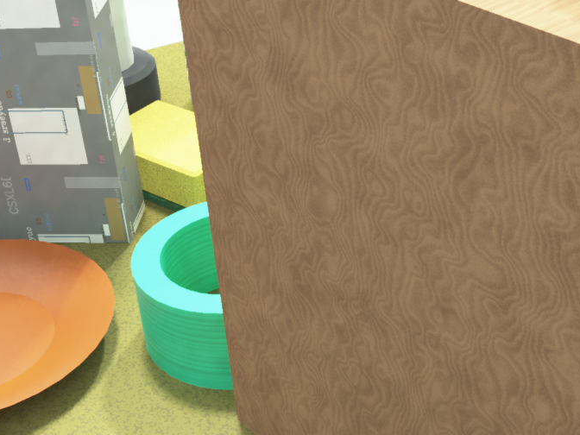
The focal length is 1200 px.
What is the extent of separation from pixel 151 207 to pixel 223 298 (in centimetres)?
22.4

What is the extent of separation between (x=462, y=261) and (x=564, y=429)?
6.2 cm

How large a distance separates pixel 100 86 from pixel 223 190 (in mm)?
193

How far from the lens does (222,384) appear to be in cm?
60.0

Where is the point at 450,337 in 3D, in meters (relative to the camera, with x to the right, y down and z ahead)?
(0.055, 0.041, 0.409)

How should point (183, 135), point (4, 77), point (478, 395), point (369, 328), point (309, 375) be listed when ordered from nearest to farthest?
point (478, 395) → point (369, 328) → point (309, 375) → point (4, 77) → point (183, 135)

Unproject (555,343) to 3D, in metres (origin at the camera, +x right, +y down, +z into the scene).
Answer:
(0.081, 0.038, 0.366)

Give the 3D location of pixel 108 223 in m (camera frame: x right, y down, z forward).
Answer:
(-0.108, 0.003, 0.714)

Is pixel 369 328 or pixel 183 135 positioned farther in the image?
pixel 183 135

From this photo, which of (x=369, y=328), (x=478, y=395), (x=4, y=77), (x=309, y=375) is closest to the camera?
(x=478, y=395)

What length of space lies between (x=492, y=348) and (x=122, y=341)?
0.294 metres

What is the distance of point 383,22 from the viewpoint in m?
0.369

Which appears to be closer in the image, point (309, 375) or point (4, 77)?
point (309, 375)

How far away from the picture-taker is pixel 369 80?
387 mm

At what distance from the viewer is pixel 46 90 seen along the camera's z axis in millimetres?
670

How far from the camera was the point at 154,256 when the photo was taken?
24.42 inches

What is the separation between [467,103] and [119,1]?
51.2cm

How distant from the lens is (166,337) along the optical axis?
1.965ft

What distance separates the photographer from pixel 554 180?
33.7 centimetres

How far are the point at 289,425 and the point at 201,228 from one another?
0.492 feet

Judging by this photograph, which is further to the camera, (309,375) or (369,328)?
(309,375)

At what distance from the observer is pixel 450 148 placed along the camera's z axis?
368mm

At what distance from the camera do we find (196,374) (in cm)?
60.1
